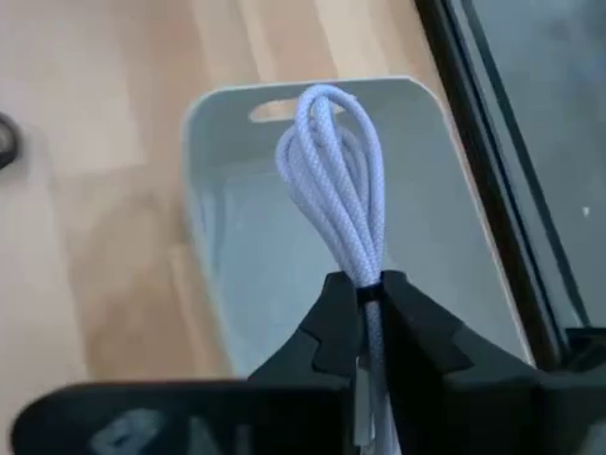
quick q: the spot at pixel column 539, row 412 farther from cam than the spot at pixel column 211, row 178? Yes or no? No
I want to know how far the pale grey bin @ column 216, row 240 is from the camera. 227mm
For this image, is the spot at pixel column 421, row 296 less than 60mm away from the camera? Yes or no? No
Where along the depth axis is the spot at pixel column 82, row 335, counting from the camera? 201mm
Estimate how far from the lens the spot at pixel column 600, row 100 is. 1960mm
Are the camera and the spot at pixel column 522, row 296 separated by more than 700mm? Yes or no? No
